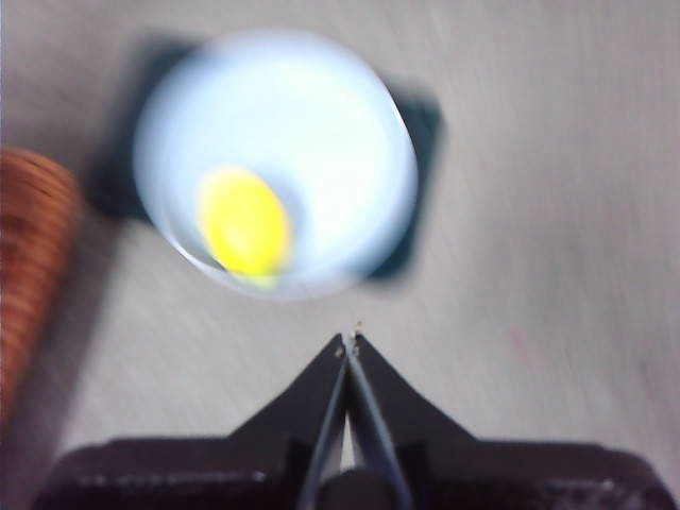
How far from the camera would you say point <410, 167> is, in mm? 365 mm.
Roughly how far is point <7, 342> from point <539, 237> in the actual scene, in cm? It comes to 37.1 cm.
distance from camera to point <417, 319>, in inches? I'd estimate 14.0 in.
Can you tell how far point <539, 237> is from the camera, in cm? The depth is 37.2 cm.
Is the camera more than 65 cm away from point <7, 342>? No
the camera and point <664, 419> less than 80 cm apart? Yes
